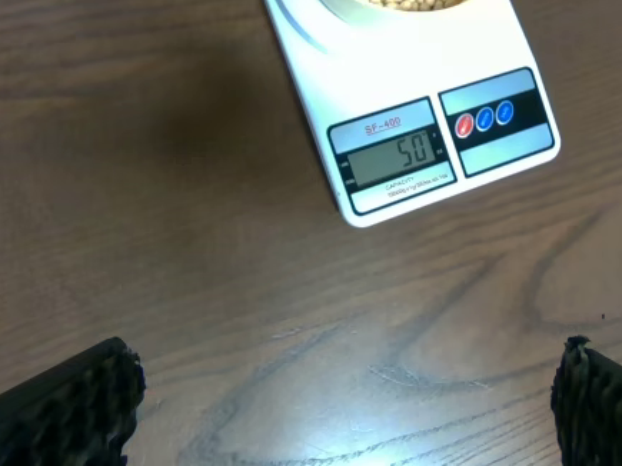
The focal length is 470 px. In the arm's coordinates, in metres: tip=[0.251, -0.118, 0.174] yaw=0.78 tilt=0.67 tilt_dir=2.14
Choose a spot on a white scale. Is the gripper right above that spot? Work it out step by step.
White scale: pixel (422, 87)
Going straight down, the gripper lands at: (302, 326)
Gap right in the image ≈ 0.067 m
Gap up in the image ≈ 0.142 m
Image right, in the arm's axes = (cos(yaw), sin(yaw)) = (cos(0.78), sin(0.78)) = (0.711, 0.703)
Image up, in the arm's axes = (-sin(yaw), cos(yaw)) = (-0.703, 0.711)
Move = gap right * image right + gap up * image up = 0.067 * (0.711, 0.703) + 0.142 * (-0.703, 0.711) = (-0.052, 0.148) m
New position = tip + move = (0.251, -0.118) + (-0.052, 0.148) = (0.199, 0.030) m
Length of the move = sqrt((-0.052)^2 + 0.148^2) = 0.157 m
Lined up (within 0.02 m)? 0.157 >= 0.02, so no
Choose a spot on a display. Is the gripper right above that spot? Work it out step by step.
Display: pixel (396, 156)
Going straight down, the gripper lands at: (302, 326)
Gap right in the image ≈ 0.052 m
Gap up in the image ≈ 0.099 m
Image right, in the arm's axes = (cos(yaw), sin(yaw)) = (cos(0.78), sin(0.78)) = (0.711, 0.703)
Image up, in the arm's axes = (-sin(yaw), cos(yaw)) = (-0.703, 0.711)
Move = gap right * image right + gap up * image up = 0.052 * (0.711, 0.703) + 0.099 * (-0.703, 0.711) = (-0.033, 0.107) m
New position = tip + move = (0.251, -0.118) + (-0.033, 0.107) = (0.218, -0.011) m
Length of the move = sqrt((-0.033)^2 + 0.107^2) = 0.112 m
Lined up (within 0.02 m)? 0.112 >= 0.02, so no
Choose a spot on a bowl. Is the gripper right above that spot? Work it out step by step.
Bowl: pixel (361, 13)
Going straight down, the gripper lands at: (302, 326)
Gap right in the image ≈ 0.021 m
Gap up in the image ≈ 0.158 m
Image right, in the arm's axes = (cos(yaw), sin(yaw)) = (cos(0.78), sin(0.78)) = (0.711, 0.703)
Image up, in the arm's axes = (-sin(yaw), cos(yaw)) = (-0.703, 0.711)
Move = gap right * image right + gap up * image up = 0.021 * (0.711, 0.703) + 0.158 * (-0.703, 0.711) = (-0.096, 0.127) m
New position = tip + move = (0.251, -0.118) + (-0.096, 0.127) = (0.155, 0.009) m
Length of the move = sqrt((-0.096)^2 + 0.127^2) = 0.159 m
Lined up (within 0.02 m)? 0.159 >= 0.02, so no
